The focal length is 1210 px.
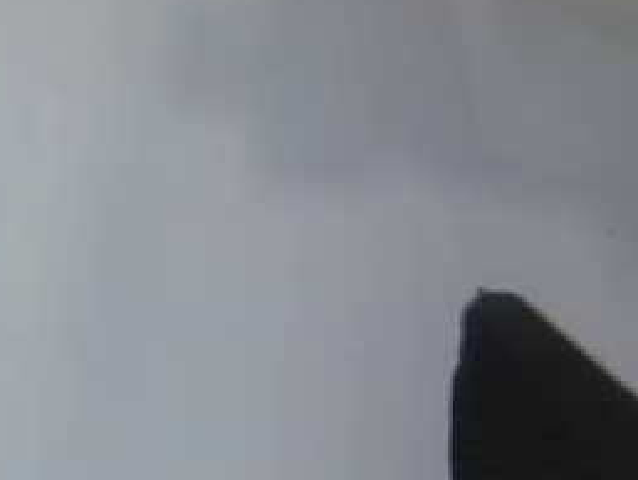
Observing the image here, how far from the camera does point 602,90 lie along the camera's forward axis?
27.3 cm

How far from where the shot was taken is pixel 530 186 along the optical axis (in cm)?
27.0

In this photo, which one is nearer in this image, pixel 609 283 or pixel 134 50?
pixel 134 50

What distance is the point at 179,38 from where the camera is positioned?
25.4cm

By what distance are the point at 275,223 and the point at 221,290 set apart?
1.8 centimetres

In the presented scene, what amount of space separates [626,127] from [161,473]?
12.4cm

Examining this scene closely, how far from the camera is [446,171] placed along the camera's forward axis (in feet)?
0.875

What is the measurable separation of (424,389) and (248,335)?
0.127 feet

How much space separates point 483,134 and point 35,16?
9.9 centimetres

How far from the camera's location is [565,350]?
11.2 centimetres

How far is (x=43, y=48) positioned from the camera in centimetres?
24.8

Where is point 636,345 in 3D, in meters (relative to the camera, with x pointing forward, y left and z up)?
(0.276, -0.066, -0.021)

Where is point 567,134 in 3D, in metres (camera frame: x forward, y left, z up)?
(0.272, -0.053, 0.023)

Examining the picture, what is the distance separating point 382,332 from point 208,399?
1.53 inches

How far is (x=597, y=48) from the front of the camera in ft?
0.895

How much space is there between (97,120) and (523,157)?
0.092 m

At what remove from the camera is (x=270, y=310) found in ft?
0.851

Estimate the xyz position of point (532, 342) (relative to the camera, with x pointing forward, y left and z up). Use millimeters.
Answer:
(111, -18, -9)

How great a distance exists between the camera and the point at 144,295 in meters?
0.254

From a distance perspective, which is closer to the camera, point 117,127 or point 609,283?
point 117,127

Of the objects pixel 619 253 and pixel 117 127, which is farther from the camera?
pixel 619 253
